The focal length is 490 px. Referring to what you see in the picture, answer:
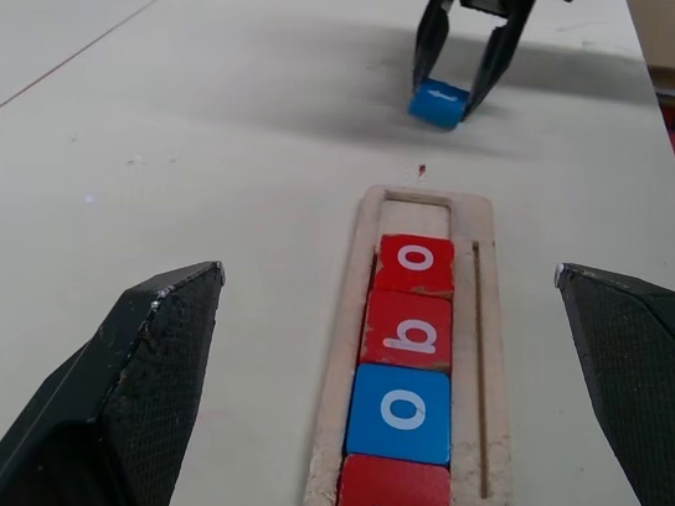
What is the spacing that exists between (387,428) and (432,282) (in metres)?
0.061

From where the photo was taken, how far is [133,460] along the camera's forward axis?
6.4 centimetres

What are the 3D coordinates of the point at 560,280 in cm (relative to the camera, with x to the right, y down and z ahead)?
(4.6, 0.6, 10.0)

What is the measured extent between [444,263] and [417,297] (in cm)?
2.0

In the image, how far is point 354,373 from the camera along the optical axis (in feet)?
0.556

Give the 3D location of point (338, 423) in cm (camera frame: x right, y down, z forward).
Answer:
(0.0, 5.5, 15.7)

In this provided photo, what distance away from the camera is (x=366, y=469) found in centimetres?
14.0

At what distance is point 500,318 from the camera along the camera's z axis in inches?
7.40

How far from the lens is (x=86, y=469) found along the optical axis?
59mm

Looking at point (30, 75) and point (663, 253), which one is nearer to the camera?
point (663, 253)

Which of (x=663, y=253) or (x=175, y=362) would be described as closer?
(x=175, y=362)

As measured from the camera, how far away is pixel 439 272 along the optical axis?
190 millimetres

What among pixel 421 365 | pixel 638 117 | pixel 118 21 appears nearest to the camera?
pixel 421 365

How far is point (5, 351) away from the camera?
0.177 metres

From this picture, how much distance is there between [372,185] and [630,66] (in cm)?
23.9

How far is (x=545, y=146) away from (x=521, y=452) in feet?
0.585

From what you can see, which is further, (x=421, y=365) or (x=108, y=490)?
(x=421, y=365)

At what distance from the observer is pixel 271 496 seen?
145 millimetres

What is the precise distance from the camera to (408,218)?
0.226 m

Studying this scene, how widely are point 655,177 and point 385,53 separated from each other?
193mm

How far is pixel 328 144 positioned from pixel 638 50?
0.269 metres

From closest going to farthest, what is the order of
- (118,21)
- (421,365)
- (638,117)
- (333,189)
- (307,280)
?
(421,365)
(307,280)
(333,189)
(638,117)
(118,21)

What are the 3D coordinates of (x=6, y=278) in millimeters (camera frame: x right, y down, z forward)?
(-135, 10, 200)
